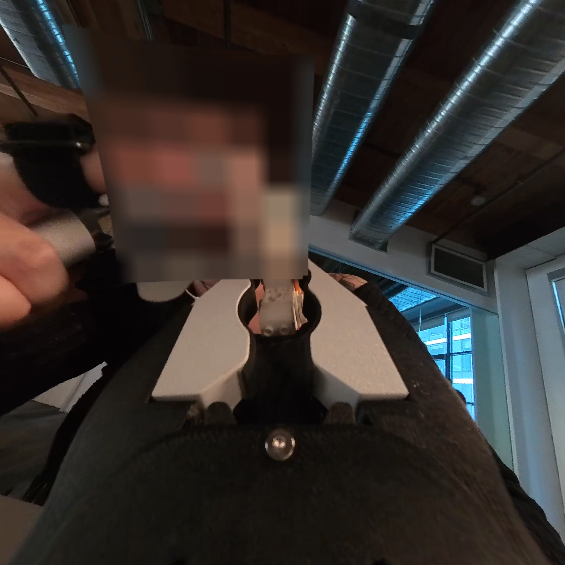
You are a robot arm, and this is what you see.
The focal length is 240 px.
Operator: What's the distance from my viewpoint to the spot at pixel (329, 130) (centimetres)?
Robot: About 188.2 cm from the camera.
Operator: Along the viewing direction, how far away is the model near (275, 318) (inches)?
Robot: 4.6 in.
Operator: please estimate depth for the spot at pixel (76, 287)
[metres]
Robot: 0.147 m, roughly.
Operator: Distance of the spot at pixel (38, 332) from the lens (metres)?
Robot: I'd say 0.204 m.
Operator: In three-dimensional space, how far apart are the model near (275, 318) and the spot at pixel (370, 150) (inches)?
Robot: It comes to 117.5 in.
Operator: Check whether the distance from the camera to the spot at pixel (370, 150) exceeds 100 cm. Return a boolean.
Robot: True
